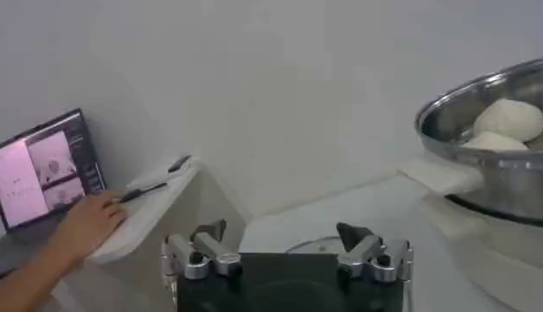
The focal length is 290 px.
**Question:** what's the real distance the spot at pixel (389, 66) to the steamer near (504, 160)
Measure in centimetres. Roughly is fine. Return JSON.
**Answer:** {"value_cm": 43}

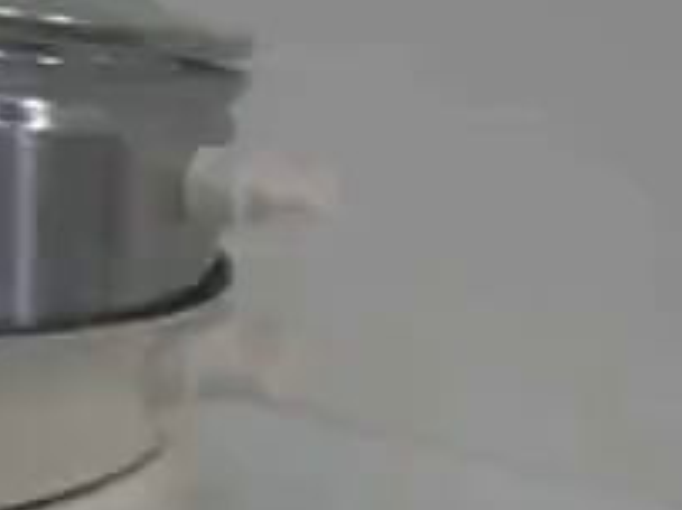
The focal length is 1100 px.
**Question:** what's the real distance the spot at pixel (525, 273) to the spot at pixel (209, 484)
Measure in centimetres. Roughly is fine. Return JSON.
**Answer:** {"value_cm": 23}

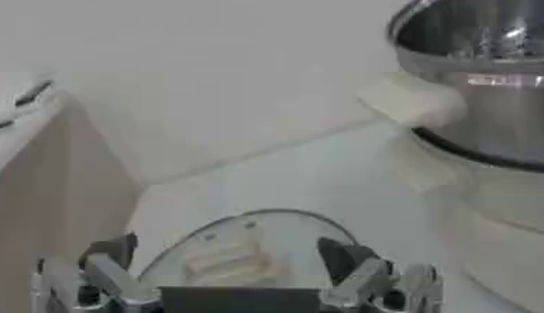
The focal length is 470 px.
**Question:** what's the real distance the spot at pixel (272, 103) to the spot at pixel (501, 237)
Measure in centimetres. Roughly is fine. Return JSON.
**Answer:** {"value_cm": 44}

